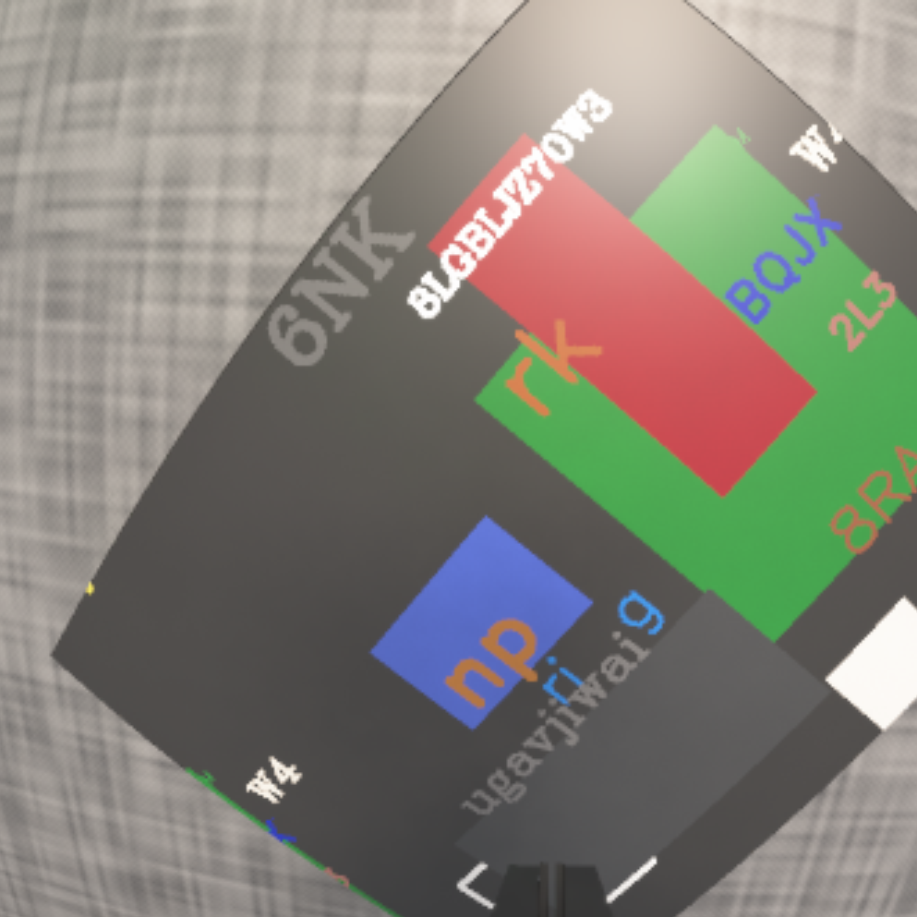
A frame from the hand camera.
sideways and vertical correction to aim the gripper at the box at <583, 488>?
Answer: 0.6 cm right; 2.9 cm up
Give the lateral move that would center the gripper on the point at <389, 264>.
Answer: 3.2 cm left
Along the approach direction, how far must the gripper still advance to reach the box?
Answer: Approximately 8.1 cm
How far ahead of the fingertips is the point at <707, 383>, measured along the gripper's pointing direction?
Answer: Approximately 8.2 cm
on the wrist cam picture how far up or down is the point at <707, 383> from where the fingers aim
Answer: 5.0 cm up
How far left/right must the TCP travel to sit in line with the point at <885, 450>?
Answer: 6.8 cm right
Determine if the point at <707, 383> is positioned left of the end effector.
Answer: No
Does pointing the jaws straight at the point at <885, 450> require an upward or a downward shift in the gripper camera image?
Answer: Up
